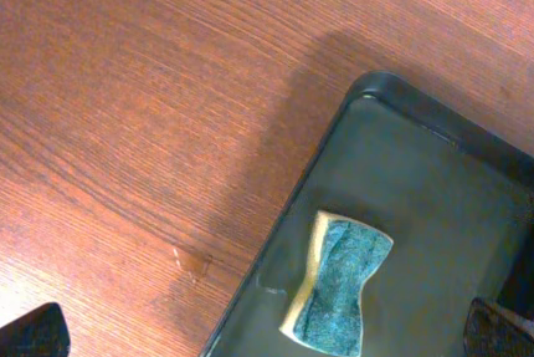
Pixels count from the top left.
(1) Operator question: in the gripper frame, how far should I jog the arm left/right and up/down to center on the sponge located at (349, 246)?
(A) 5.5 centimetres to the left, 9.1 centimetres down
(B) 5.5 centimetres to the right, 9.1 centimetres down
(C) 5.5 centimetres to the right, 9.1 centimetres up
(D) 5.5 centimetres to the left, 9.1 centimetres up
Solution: B
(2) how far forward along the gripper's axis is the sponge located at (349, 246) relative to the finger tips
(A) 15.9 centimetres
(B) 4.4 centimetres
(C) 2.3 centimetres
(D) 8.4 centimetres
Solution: A
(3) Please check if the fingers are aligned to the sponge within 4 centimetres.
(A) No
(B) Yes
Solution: A
